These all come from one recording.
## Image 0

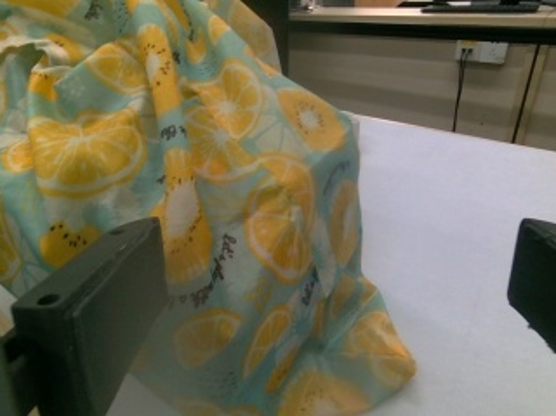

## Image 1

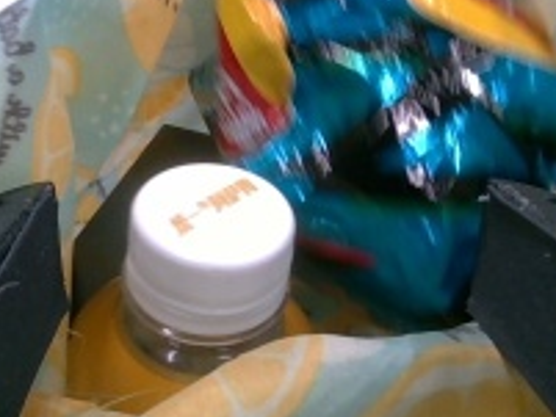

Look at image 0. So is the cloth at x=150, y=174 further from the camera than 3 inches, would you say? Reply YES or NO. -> YES
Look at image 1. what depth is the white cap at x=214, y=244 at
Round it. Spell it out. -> four inches
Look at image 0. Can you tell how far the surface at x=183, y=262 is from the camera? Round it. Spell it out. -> six inches
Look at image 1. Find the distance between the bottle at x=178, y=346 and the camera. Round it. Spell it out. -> four inches
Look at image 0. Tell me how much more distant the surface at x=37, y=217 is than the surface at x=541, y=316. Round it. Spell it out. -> three inches
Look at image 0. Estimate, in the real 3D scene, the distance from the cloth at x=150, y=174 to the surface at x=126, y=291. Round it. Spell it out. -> four inches
